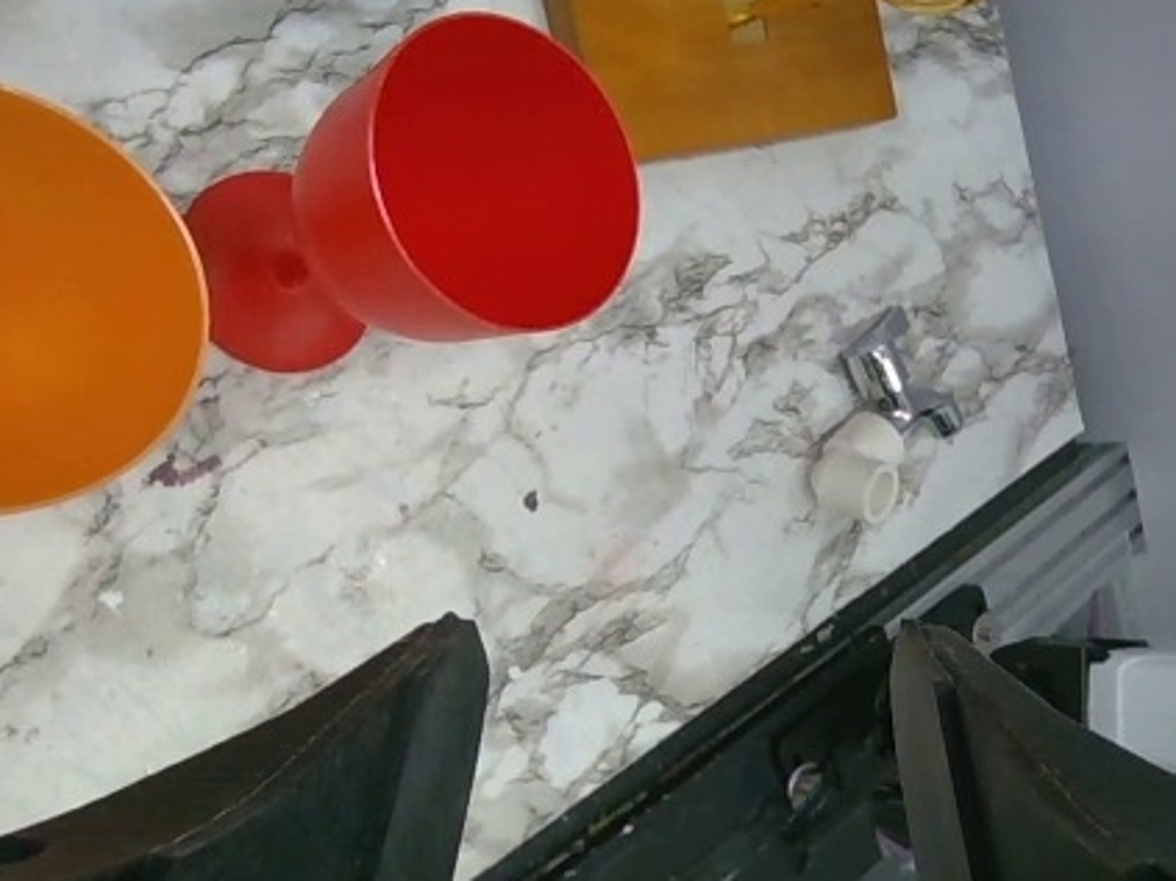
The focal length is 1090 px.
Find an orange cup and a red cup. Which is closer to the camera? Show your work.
Orange cup: pixel (18, 273), depth ≈ 27.3 cm
Red cup: pixel (457, 204), depth ≈ 33.4 cm
Comparison: 27.3 < 33.4
Answer: orange cup
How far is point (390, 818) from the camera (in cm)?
11.0
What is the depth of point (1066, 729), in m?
0.102
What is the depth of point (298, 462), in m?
0.418
